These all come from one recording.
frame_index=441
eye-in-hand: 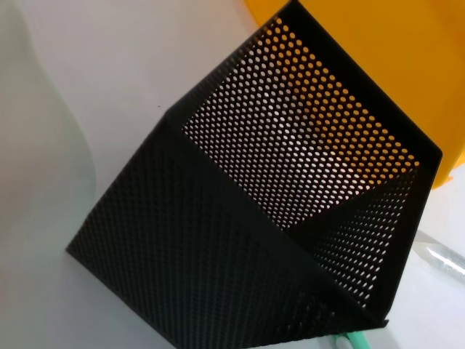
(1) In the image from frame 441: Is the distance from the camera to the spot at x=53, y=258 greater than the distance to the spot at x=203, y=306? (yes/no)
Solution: Yes
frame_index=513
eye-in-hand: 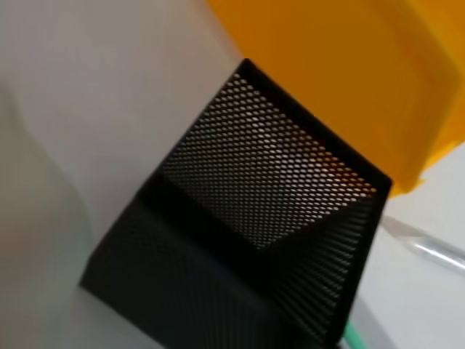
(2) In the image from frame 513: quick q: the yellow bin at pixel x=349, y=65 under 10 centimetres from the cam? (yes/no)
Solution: No
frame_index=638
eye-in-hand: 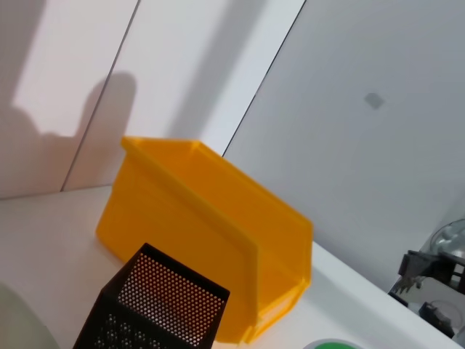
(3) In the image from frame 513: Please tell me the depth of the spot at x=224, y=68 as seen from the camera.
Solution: Looks like 30 centimetres.
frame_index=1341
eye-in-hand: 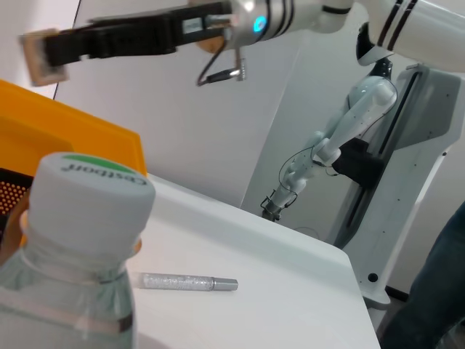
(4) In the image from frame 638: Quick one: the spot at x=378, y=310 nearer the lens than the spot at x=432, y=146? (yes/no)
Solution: Yes
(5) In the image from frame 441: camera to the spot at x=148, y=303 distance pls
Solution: I'd estimate 17 centimetres.
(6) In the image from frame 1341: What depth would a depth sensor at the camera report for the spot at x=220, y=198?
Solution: It's roughly 86 centimetres from the lens.
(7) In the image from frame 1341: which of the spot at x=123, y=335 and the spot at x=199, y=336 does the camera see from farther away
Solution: Farther: the spot at x=199, y=336
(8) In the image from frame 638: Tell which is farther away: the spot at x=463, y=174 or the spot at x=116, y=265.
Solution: Probably the spot at x=463, y=174.
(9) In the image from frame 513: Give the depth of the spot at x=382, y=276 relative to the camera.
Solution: It's about 29 centimetres away.
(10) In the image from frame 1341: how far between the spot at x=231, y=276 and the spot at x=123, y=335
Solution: ~39 centimetres
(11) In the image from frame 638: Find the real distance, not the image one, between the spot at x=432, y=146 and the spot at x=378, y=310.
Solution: Roughly 30 centimetres in a straight line.
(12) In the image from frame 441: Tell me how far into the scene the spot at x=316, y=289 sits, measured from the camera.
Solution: About 11 centimetres.
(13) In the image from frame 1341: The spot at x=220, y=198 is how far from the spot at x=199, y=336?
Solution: Close to 49 centimetres.
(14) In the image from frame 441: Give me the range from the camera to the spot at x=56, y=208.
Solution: Around 19 centimetres.
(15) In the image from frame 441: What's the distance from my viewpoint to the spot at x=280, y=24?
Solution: 15 centimetres from the camera.
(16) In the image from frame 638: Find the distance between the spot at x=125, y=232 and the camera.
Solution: Around 45 centimetres.
